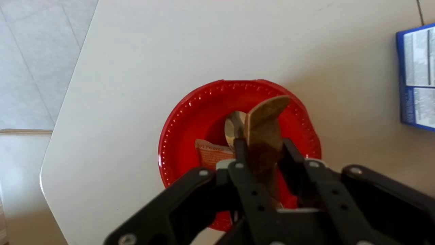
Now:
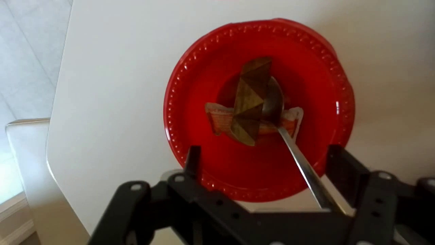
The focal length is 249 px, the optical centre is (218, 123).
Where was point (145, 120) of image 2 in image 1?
[139, 149]
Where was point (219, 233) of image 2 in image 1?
on the gripper
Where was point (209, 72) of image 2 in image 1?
[201, 115]
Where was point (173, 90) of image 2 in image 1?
[168, 130]
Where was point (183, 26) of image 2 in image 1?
[180, 71]
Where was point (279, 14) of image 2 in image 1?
[263, 69]
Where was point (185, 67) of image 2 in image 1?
[181, 112]
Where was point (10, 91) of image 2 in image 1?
out of view
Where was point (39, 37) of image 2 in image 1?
[30, 44]
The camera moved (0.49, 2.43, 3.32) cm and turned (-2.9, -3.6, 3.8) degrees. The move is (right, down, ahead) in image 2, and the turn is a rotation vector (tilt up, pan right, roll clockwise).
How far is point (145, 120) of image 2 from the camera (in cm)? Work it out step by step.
Match in image 1: (139, 149)
Lens distortion: small
With the camera's turn undone = (139, 149) rotated by (2.9, 3.6, -3.8) degrees = (158, 141)
Shift in y = 141 - 120 = 21 px
Pixels from centre = 141 - 123 = 18 px
Depth = (focal length * move down - pixels from centre * move ahead) / shift = (249 * 2.43 - 18 * 3.32) / 21 = (605.07 - 59.76) / 21 = 545.31 / 21 = 26.0 cm
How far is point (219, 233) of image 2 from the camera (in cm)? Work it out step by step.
Match in image 1: it moves with the camera, so can't triangulate
Estimated depth: about 8.3 cm
